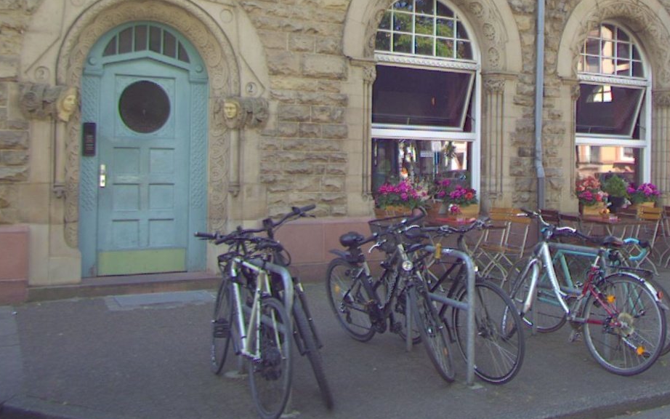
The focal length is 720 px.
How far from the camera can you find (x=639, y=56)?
37.3ft

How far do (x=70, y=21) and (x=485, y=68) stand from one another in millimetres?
5318

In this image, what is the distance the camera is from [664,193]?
1133cm

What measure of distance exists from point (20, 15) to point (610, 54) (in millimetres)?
8506

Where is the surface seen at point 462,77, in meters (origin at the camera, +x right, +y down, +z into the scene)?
(1.85, -1.83, 10.17)

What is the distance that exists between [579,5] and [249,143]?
18.0 feet

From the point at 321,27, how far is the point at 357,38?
0.48 meters

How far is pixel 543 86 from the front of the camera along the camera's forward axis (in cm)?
1008

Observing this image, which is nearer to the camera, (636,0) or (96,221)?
(96,221)

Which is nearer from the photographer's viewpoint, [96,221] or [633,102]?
[96,221]

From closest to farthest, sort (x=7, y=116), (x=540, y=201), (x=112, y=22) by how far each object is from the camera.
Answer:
1. (x=7, y=116)
2. (x=112, y=22)
3. (x=540, y=201)

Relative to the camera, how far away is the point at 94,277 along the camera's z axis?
7786mm

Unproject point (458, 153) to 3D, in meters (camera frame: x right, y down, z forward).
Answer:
(1.82, -0.79, 10.36)

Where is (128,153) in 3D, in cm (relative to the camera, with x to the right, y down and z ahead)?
(-231, -61, 818)

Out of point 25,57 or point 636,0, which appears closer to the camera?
point 25,57

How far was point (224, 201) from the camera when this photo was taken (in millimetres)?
8229

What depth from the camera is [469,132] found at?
9992mm

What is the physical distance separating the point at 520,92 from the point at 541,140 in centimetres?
77

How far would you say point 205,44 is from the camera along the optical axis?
8.18 m

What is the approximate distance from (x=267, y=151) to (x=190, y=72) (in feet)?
4.12

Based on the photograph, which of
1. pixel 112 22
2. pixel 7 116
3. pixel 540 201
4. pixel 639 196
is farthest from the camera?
pixel 639 196

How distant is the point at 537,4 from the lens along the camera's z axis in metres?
9.90

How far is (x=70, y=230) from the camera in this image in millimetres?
7822
